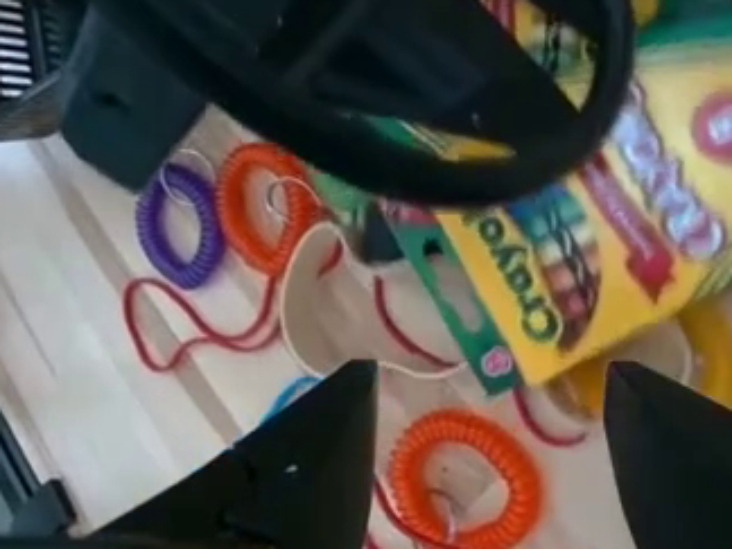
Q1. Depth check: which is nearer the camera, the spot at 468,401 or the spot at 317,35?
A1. spot at 317,35

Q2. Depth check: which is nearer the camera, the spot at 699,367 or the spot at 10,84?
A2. spot at 699,367

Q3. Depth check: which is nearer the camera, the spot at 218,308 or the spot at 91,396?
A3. spot at 218,308

